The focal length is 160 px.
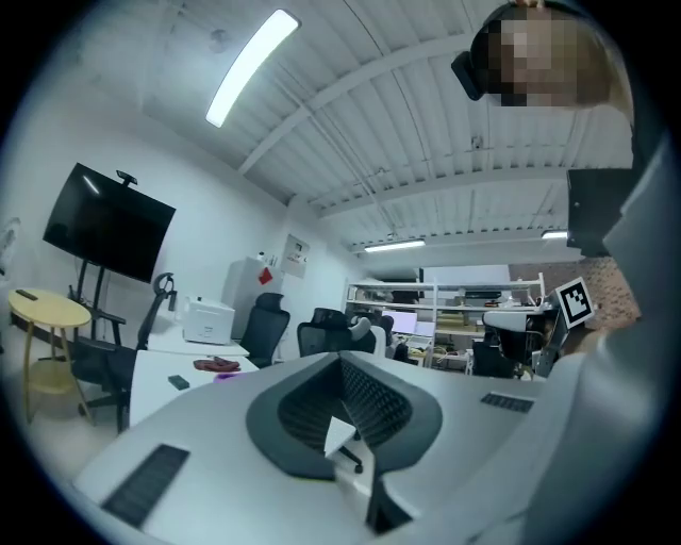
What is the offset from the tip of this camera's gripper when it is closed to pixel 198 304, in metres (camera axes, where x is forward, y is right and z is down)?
(0.871, -1.103, 0.205)

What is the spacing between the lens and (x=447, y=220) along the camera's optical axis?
320.8 centimetres

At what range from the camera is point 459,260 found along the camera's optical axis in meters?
3.925

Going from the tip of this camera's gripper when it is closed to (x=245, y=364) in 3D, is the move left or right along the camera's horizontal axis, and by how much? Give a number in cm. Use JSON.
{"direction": "left", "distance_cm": 67.9}

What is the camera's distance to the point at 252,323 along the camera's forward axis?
1685 millimetres

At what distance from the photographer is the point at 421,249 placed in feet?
15.024

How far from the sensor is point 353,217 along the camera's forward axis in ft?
12.519

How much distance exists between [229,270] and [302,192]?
7.003 ft

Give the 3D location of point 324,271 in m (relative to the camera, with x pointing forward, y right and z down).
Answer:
(3.972, -0.421, 0.012)

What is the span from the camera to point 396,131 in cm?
163.0

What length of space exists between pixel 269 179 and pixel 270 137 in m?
1.250

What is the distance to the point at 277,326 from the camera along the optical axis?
5.051ft

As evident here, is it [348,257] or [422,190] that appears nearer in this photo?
[422,190]

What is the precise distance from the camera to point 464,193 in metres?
2.325

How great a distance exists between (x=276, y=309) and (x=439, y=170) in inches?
120.29

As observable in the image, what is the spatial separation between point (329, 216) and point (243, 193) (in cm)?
182.8

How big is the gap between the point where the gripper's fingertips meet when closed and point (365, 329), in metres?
1.961

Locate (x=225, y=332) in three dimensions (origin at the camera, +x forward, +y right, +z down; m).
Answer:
(1.115, -0.961, 0.509)

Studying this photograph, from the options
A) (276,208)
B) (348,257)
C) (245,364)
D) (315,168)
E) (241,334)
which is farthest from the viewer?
(348,257)

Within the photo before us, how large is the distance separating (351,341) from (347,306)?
117.96 inches

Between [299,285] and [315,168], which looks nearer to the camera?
[315,168]

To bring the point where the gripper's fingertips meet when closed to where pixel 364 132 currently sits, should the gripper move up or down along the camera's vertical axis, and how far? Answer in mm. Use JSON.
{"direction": "up", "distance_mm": 1914}

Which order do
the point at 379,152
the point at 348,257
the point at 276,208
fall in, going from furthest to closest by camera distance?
the point at 348,257 > the point at 276,208 > the point at 379,152

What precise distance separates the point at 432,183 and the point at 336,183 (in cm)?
169.1

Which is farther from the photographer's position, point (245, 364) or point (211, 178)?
point (211, 178)

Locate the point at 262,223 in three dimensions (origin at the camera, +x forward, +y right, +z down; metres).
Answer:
(2.761, -1.471, -0.910)

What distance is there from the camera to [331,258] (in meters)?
4.289
